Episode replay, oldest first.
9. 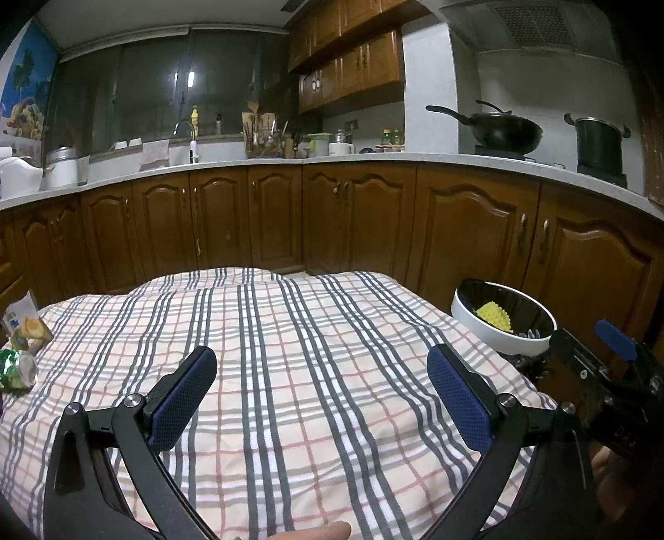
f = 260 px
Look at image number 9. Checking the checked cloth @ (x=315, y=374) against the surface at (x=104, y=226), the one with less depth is the checked cloth @ (x=315, y=374).
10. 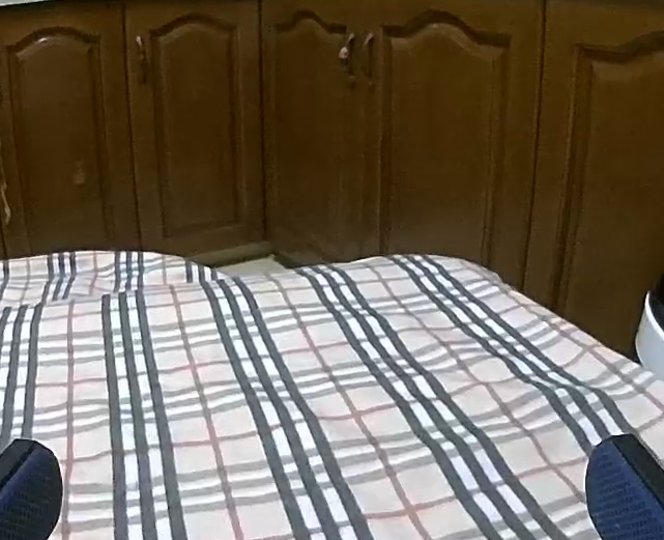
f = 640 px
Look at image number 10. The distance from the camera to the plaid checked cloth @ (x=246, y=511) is 10.8 in.
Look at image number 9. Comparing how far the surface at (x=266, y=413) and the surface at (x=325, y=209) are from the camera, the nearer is the surface at (x=266, y=413).
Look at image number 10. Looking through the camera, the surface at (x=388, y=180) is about 49.0 in away.
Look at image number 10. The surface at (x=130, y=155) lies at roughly 58.6 in from the camera.
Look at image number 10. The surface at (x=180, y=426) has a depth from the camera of 13.1 in.
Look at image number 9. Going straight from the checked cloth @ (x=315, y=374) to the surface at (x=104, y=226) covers 57.9 in.
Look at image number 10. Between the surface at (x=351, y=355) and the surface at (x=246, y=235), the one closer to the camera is the surface at (x=351, y=355).
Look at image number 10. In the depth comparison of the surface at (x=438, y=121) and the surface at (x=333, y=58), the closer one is the surface at (x=438, y=121).
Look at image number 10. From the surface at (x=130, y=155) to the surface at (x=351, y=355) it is 49.0 in.
